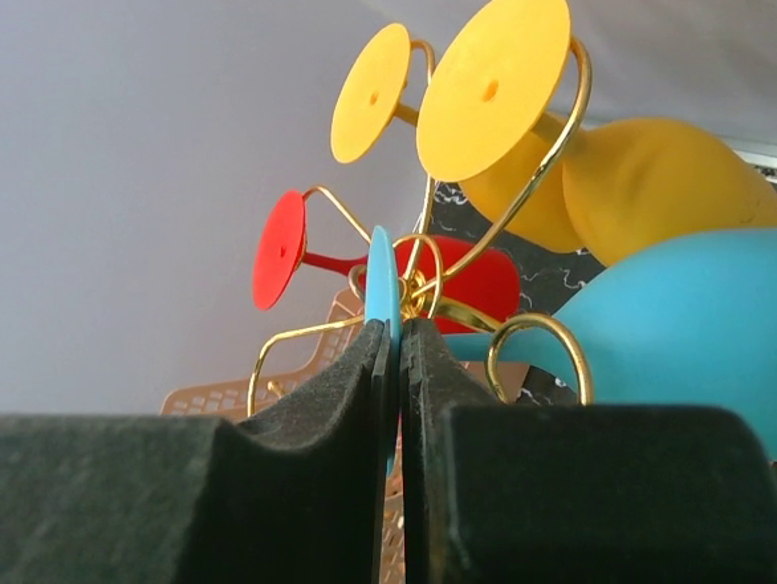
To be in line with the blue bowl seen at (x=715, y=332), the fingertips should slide 7.8 cm to the right.
